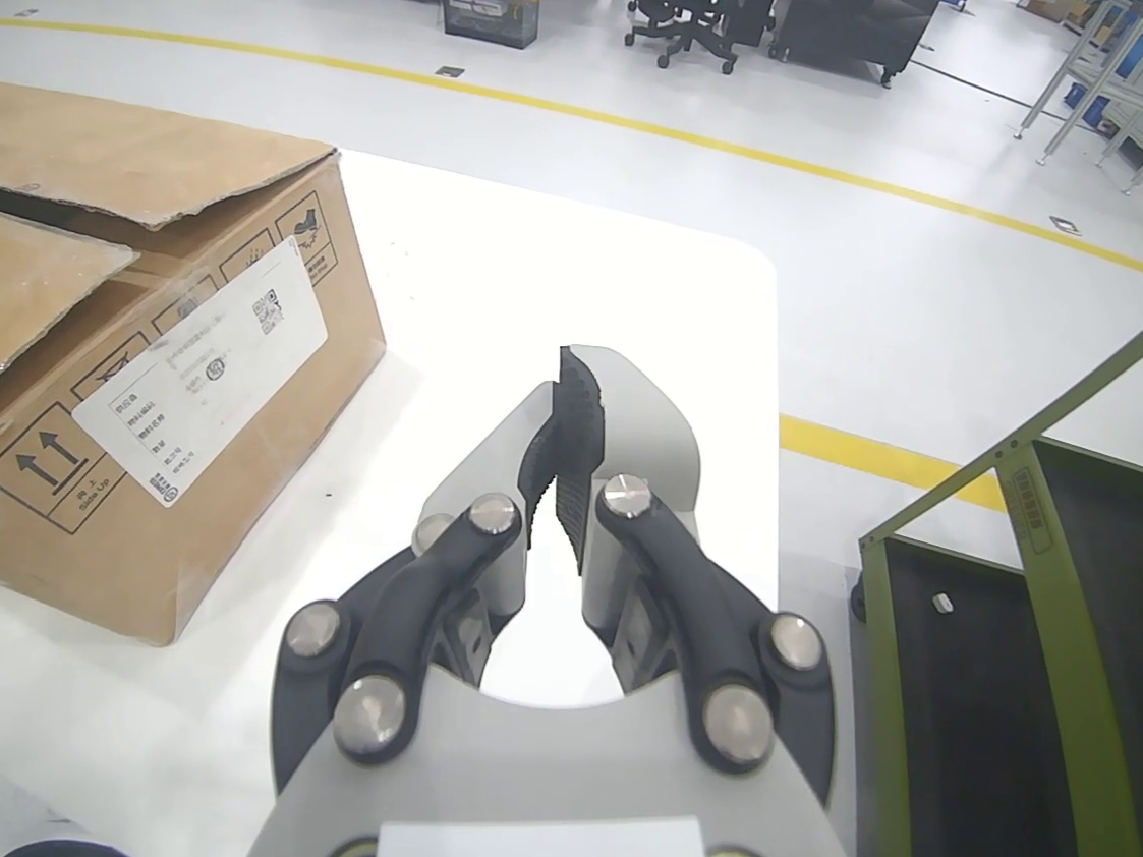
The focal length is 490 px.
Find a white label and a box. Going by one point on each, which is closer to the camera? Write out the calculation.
White label: pixel (201, 382), depth ≈ 22.1 cm
Box: pixel (156, 315), depth ≈ 19.2 cm
Depths: 19.2 < 22.1
Closer to the camera: box
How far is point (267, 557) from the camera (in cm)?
28.9
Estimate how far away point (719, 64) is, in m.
2.722
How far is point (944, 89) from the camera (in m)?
2.960
